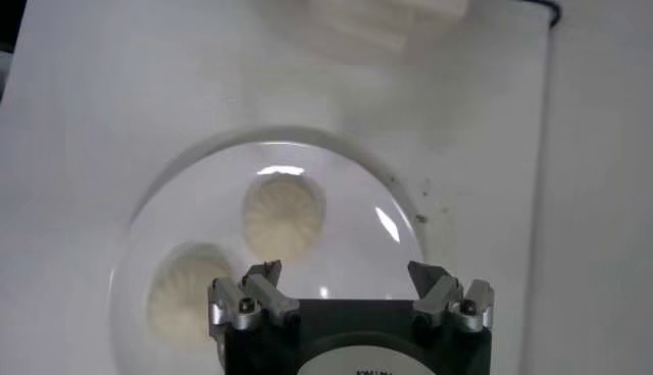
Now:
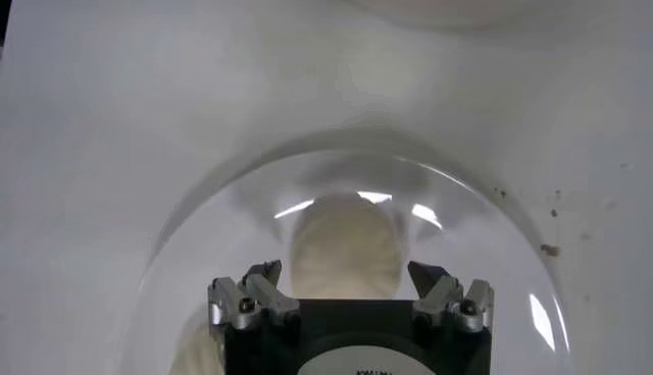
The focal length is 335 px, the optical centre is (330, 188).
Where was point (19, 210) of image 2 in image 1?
[23, 175]
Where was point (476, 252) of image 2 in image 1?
[371, 217]
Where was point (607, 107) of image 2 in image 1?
[461, 124]
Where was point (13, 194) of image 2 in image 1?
[18, 162]
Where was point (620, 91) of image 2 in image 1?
[470, 114]
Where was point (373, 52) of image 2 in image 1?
[306, 75]
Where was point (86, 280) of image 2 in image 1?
[77, 231]
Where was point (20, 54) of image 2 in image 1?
[28, 53]
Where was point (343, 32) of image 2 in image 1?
[285, 59]
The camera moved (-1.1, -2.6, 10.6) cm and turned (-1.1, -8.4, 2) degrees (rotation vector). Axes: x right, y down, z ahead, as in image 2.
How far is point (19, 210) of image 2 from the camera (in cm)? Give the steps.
Match in image 1: (23, 175)
Lens distortion: small
Corrected for the turn = (23, 175) rotated by (1.1, 8.4, -2) degrees = (103, 179)
Disparity in x = 103 - 19 = 84 px
Pixels from centre = 103 - 330 = -227 px
Depth = (focal length × move right - pixels from centre × move ahead) / disparity = (335 × (-1.1) - (-227) × 10.6) / 84 = (-368.5 - (-2406.2)) / 84 = 2037.7 / 84 = 24.3 cm
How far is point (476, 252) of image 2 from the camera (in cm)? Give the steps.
Match in image 1: (371, 217)
Lens distortion: small
Corrected for the turn = (371, 217) rotated by (1.1, 8.4, -2) degrees = (423, 209)
Disparity in x = 423 - 476 = -53 px
Pixels from centre = 423 - 330 = 93 px
Depth = (focal length × move right - pixels from centre × move ahead) / disparity = (335 × (-1.1) - 93 × 10.6) / (-53) = (-368.5 - 985.8) / (-53) = -1354.3 / (-53) = 25.6 cm
